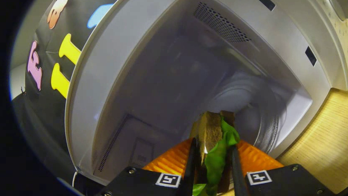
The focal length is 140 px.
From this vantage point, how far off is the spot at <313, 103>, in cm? 9.0
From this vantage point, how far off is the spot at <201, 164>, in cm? 9.6
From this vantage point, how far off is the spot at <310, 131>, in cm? 10.3
